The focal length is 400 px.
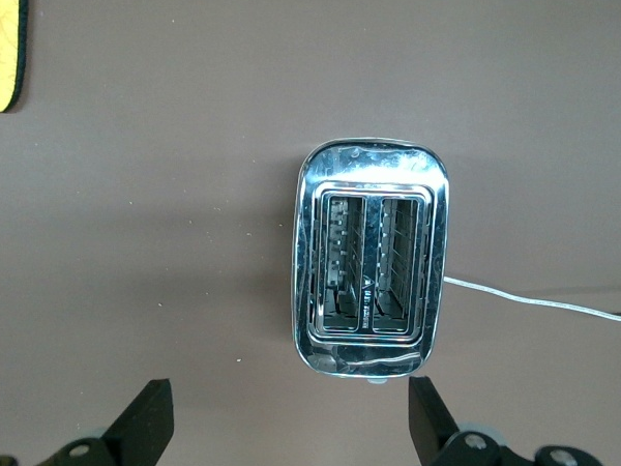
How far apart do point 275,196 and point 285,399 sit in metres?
0.316

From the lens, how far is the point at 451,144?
0.560m

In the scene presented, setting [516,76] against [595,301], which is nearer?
[516,76]

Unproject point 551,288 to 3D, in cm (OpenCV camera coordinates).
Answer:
(35.9, 8.3, 58.5)

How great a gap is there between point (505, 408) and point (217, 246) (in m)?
0.511

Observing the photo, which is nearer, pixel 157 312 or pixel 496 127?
pixel 496 127

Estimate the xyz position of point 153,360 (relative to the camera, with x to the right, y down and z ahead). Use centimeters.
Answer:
(-24.2, 19.8, 61.7)

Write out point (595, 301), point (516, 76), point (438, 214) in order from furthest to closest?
point (595, 301)
point (516, 76)
point (438, 214)

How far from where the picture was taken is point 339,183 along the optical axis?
0.393 m

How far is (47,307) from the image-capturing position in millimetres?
607

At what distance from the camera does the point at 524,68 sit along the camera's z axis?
543 millimetres

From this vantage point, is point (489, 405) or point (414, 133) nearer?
point (414, 133)

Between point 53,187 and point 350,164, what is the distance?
0.452m

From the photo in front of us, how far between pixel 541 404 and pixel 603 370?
0.107 metres

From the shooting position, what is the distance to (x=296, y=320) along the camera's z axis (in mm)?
422

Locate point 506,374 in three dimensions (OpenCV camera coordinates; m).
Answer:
(0.304, 0.219, 0.607)

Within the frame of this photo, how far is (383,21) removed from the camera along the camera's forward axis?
1.768 feet

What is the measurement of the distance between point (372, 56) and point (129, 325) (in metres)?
0.528

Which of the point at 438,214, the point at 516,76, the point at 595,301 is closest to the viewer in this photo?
the point at 438,214

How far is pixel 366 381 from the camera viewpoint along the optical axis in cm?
61.6

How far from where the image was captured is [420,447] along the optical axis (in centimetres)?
13.2

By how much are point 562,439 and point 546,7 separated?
64.3cm

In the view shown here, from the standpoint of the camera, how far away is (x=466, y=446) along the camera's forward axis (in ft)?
0.332
